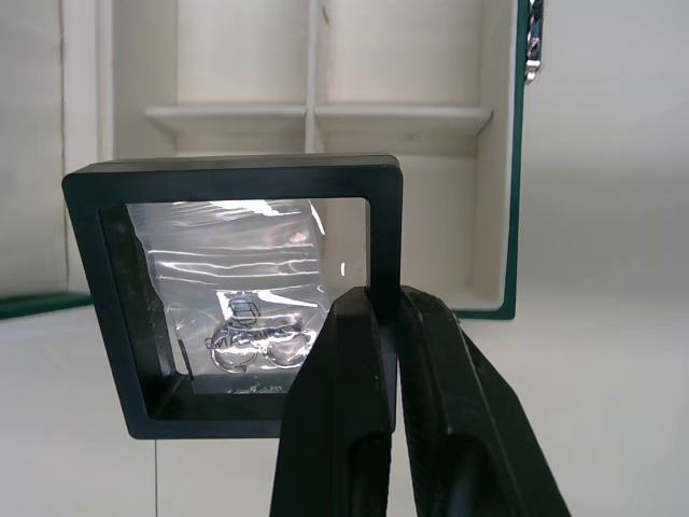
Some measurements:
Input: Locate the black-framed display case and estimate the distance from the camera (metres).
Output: column 231, row 297, 0.109 m
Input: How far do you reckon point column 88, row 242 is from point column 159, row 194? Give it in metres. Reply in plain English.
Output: Point column 88, row 242 and point column 159, row 194 sit about 0.020 m from each other.
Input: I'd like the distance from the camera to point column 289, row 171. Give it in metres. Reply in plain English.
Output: Seen from the camera, point column 289, row 171 lies at a depth of 0.087 m.
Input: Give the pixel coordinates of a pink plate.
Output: The camera can't see the pink plate from here.
